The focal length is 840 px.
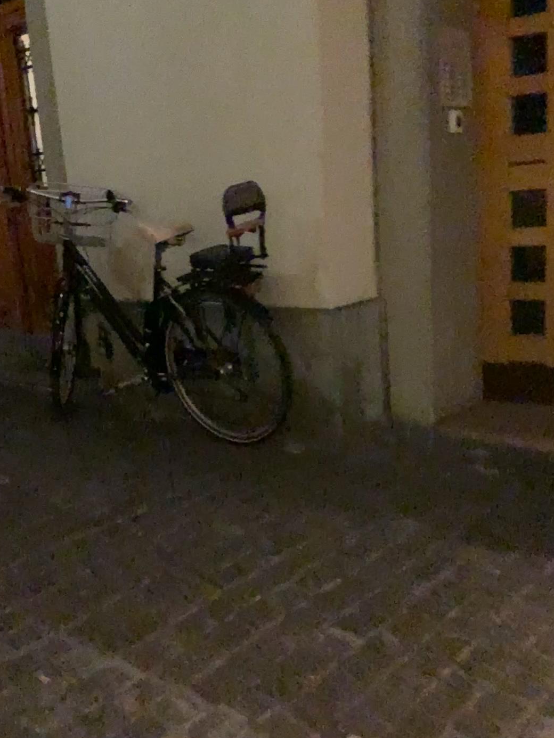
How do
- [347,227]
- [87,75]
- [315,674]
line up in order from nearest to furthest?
[315,674]
[347,227]
[87,75]

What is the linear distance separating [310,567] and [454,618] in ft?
1.57

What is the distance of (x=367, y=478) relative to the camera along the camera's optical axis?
10.3 ft

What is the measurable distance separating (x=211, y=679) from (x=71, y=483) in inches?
57.2

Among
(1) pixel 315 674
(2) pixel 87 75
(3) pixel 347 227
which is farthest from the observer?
(2) pixel 87 75

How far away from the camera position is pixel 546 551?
255 cm

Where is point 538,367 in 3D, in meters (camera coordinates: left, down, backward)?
(-1.14, -0.01, -3.72)

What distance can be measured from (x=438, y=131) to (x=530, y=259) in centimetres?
68

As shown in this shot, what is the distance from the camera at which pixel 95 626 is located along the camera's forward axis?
2247 mm

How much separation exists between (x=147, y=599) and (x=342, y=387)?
55.3 inches

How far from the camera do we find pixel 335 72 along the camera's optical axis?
3.22 meters

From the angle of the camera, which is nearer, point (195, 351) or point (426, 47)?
point (426, 47)

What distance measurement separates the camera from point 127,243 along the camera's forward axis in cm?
373

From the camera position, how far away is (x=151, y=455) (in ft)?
11.5

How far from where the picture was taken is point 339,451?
11.2 feet

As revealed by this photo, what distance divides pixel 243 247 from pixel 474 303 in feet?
3.52

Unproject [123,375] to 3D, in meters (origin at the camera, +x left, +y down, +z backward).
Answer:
(0.81, 0.03, -4.46)

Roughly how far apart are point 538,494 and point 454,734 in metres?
1.31

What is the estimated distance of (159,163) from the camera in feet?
12.6

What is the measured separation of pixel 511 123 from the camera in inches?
140

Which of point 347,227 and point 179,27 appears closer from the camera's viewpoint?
point 347,227

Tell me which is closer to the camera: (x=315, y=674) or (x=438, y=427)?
(x=315, y=674)

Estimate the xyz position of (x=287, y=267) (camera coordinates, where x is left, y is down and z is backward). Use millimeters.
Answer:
(-41, -415, -3464)
